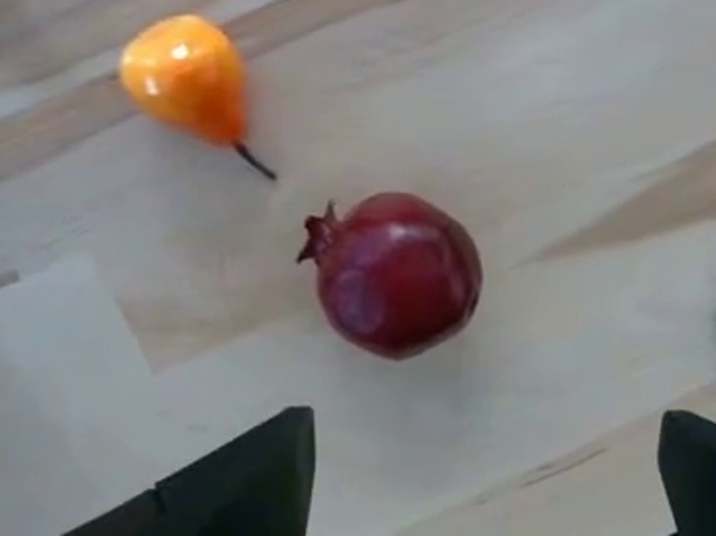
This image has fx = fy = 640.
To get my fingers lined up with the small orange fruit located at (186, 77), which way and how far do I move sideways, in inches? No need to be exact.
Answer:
3 in left.
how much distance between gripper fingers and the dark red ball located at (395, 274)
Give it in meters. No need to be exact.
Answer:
0.07 m.
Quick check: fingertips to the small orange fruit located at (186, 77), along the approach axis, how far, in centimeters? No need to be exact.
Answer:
8 cm.
